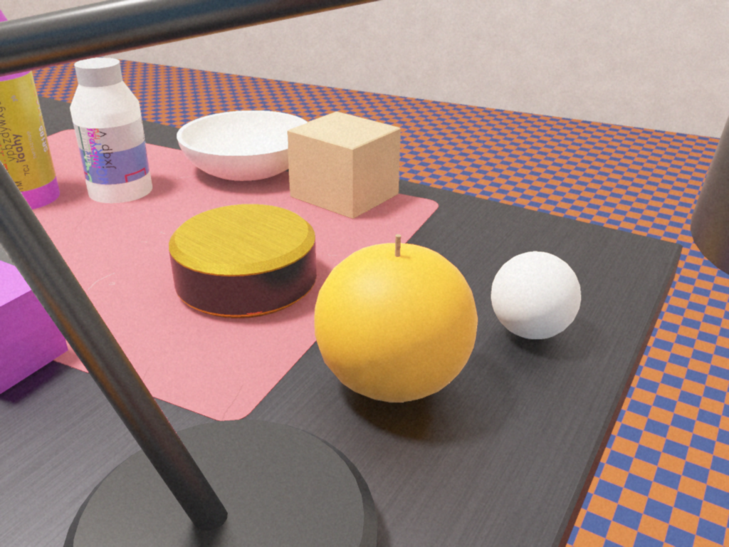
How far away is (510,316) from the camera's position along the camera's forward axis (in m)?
0.359

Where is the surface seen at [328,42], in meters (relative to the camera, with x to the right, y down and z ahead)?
(-0.158, -1.017, 3.065)

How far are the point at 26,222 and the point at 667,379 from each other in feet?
4.579

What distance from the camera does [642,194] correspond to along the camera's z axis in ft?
7.072

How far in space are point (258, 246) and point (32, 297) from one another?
0.386ft

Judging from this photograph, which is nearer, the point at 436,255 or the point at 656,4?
the point at 436,255

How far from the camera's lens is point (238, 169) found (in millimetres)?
527

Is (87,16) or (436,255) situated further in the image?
(436,255)

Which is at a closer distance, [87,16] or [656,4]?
[87,16]

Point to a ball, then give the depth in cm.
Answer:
(536, 295), 34.9 cm

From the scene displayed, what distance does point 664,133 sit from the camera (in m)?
2.642

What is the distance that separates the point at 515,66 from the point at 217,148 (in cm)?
241.7

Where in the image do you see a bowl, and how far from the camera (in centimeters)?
(239, 140), 60.8 centimeters

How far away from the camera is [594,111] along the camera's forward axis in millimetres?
2741

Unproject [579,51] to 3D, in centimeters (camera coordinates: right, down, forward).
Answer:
(82.1, -84.8, 266.2)

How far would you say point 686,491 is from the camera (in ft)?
3.722

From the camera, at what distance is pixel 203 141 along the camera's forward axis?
23.23 inches

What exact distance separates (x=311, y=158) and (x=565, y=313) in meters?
0.229

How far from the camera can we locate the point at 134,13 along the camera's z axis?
0.158 m
